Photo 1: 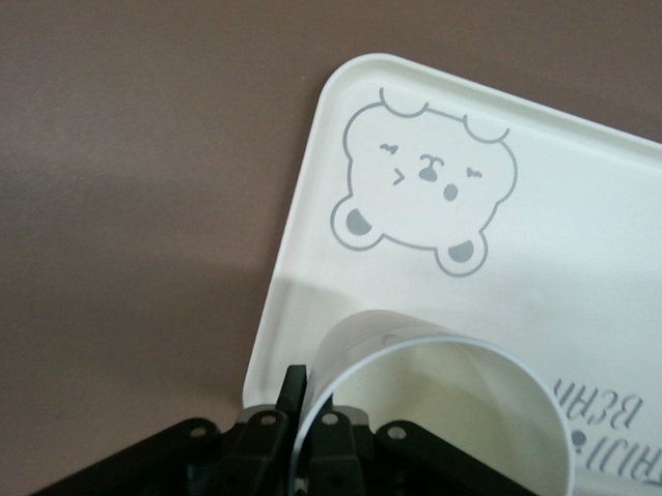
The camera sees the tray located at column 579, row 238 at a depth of 239 mm.
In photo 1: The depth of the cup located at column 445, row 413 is 187 mm.
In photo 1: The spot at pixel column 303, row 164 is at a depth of 209 mm.
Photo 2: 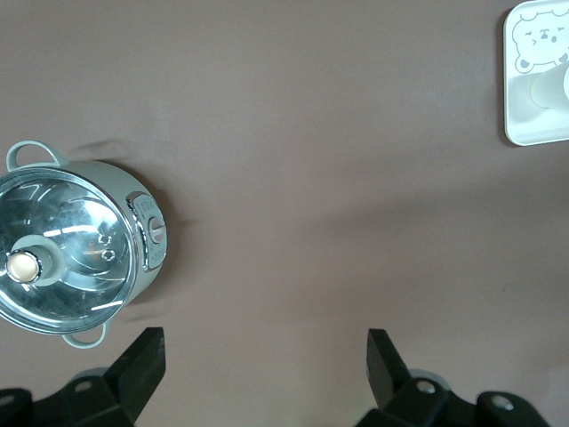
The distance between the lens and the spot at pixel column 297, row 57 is 557 mm.
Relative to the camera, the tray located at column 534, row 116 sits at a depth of 571 mm.
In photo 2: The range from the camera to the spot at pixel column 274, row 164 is 588 mm.
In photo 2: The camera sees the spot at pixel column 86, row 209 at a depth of 518 mm.
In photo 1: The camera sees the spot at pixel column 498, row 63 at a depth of 230 mm.
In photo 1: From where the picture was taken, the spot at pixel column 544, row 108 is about 222 mm away.
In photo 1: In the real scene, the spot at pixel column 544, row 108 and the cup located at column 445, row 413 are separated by 173 mm, point to point.
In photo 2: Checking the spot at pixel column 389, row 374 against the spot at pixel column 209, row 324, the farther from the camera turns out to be the spot at pixel column 209, row 324.
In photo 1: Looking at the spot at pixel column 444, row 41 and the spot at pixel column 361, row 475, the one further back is the spot at pixel column 444, row 41.
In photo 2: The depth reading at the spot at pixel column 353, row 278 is 627 mm.
